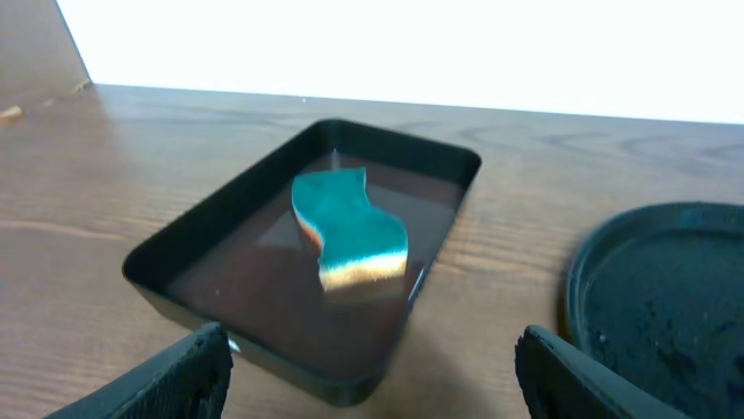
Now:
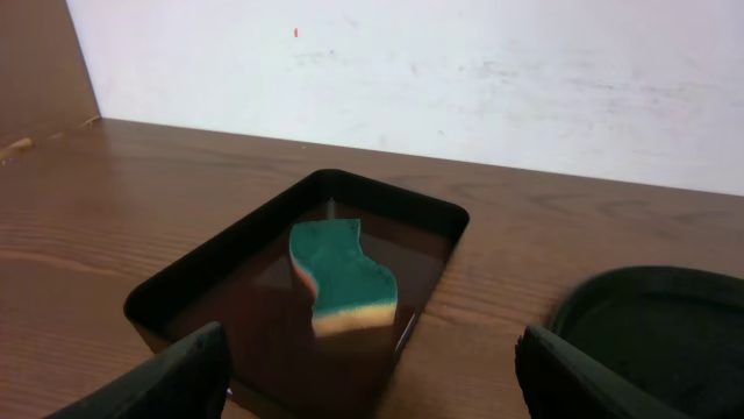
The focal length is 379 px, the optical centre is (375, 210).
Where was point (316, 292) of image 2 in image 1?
[322, 245]
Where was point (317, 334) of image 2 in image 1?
[326, 288]
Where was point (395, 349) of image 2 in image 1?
[408, 301]
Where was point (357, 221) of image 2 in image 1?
[363, 170]
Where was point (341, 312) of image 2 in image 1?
[349, 264]
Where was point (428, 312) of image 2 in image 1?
[440, 261]
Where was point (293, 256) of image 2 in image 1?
[296, 209]
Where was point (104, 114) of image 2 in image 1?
[93, 80]
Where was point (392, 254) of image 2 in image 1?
[400, 203]
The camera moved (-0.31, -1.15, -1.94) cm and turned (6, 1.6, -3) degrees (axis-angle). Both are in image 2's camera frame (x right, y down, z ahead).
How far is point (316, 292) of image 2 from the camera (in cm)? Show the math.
Same point in image 1: (322, 245)
Lens distortion: small
With the camera's turn undone = (322, 245) rotated by (-6, -1.6, 3) degrees = (307, 283)
Shift in x = 307 - 316 = -9 px, too small to triangulate
Depth ~ 29.6 cm
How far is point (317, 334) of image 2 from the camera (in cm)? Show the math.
Same point in image 1: (326, 288)
Lens distortion: small
With the camera's turn undone = (326, 288) rotated by (-6, -1.6, 3) degrees = (308, 328)
Shift in x = 308 - 317 = -9 px, too small to triangulate
Depth ~ 28.4 cm
